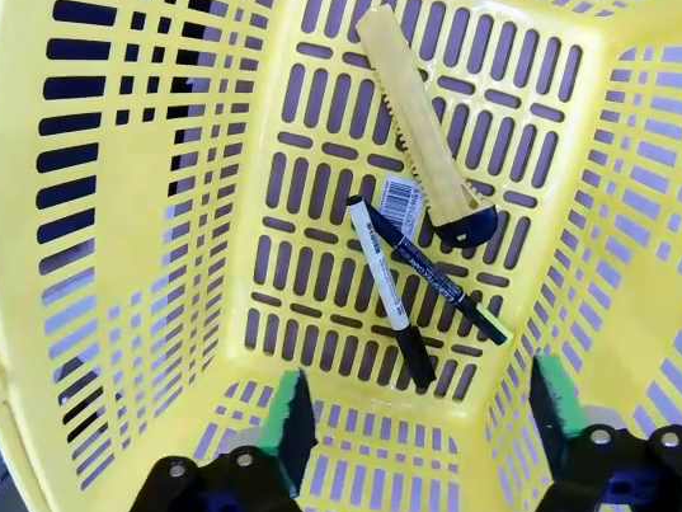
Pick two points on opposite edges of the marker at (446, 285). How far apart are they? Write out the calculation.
Real size ≈ 13.3 cm
Edge pixels: (349, 198), (506, 339)
Apparent size = √((506 - 349)² + (339 - 198)²) = 211 px
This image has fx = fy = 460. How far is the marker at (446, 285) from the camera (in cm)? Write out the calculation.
Distance = focal length × real size / apparent size = 460 × 13.3 / 211 = 29.0 cm
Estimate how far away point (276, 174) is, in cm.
26.8
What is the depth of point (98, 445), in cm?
17.4
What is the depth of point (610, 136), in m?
0.222
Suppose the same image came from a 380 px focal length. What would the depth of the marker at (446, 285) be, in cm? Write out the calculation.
Distance = focal length × real size / apparent size = 380 × 13.3 / 211 = 24.0 cm
